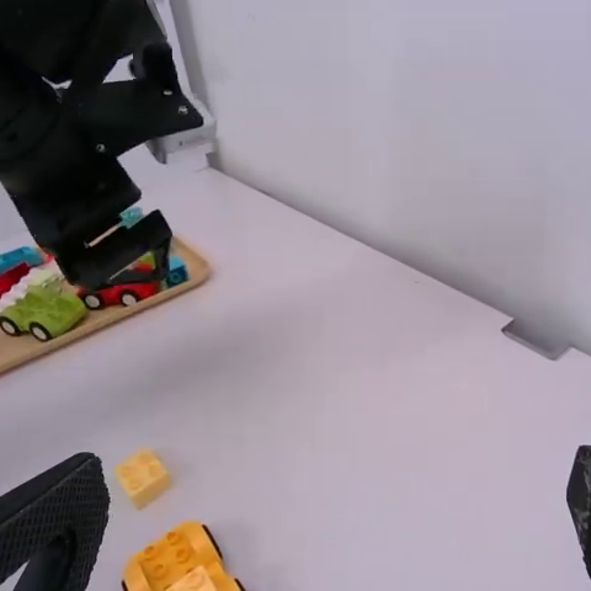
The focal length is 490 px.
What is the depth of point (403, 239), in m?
0.655
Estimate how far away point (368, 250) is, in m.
0.670
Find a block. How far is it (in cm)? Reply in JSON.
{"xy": [142, 474], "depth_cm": 38.1}
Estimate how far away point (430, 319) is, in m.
0.538
